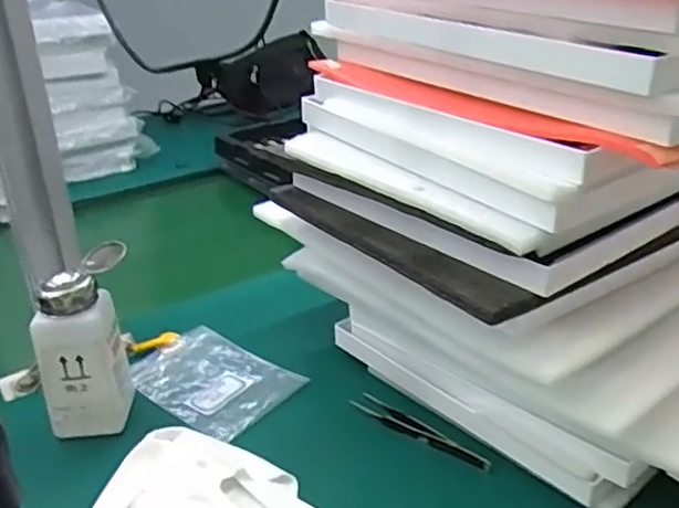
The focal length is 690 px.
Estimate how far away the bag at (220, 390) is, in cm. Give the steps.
Opposite edges: (131, 364), (308, 380)
Actual size parallel to the image plane ≈ 14.9 cm
Apparent size = √((308 − 131)² + (380 − 364)²) = 178 px
Depth = focal length × actual size / apparent size = 690 × 14.9 / 178 = 57.8 cm
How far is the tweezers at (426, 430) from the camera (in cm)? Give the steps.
Opposite edges: (354, 400), (489, 471)
Actual size parallel to the image plane ≈ 11.3 cm
Apparent size = √((489 − 354)² + (471 − 400)²) = 153 px
Depth = focal length × actual size / apparent size = 690 × 11.3 / 153 = 51.0 cm
